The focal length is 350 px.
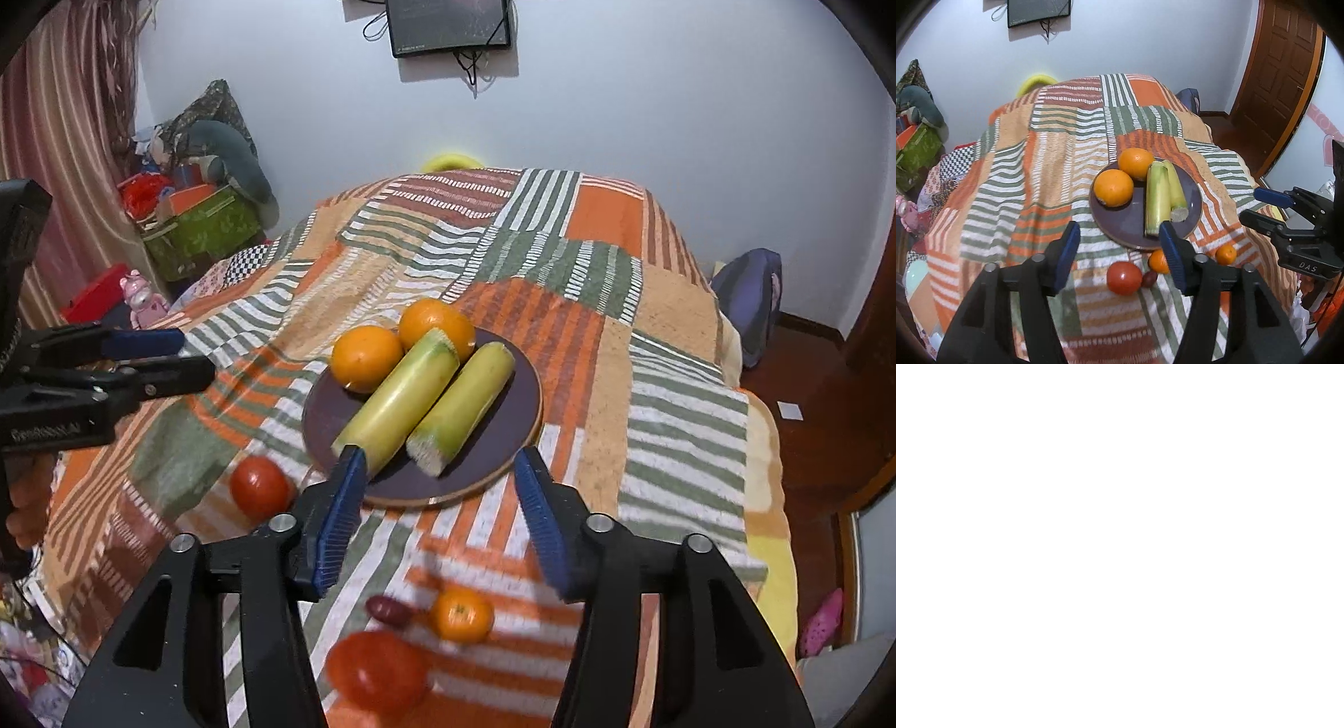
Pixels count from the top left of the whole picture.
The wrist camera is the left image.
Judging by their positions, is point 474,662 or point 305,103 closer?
point 474,662

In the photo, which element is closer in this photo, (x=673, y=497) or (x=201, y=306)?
(x=673, y=497)

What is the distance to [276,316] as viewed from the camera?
1.421ft

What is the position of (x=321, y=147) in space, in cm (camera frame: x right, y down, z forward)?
(-51.5, -89.7, 119.3)

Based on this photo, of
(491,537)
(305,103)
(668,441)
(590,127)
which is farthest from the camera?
(305,103)

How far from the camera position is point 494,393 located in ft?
0.86

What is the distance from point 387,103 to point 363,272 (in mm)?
1035

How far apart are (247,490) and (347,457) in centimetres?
15.6

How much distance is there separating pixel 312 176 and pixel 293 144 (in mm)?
177

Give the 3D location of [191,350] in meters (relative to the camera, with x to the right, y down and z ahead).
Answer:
(-0.316, -0.019, 0.355)

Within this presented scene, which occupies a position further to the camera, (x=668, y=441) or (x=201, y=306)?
(x=201, y=306)

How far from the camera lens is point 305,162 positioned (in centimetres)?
125.3

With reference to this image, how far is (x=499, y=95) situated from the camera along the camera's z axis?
36.73 inches

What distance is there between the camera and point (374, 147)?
3.830 ft

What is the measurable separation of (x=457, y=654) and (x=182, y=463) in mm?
291

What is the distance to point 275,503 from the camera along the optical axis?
210 mm

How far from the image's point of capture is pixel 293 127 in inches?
44.65

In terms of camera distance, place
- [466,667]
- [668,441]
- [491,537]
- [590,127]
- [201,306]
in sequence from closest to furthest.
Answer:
[466,667]
[491,537]
[668,441]
[201,306]
[590,127]

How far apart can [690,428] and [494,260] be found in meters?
0.30

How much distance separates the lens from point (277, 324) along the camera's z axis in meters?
0.42

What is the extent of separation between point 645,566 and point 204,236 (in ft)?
5.38

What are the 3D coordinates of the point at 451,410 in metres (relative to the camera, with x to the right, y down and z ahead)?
(0.002, 0.031, 0.240)

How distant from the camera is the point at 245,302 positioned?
43.9cm
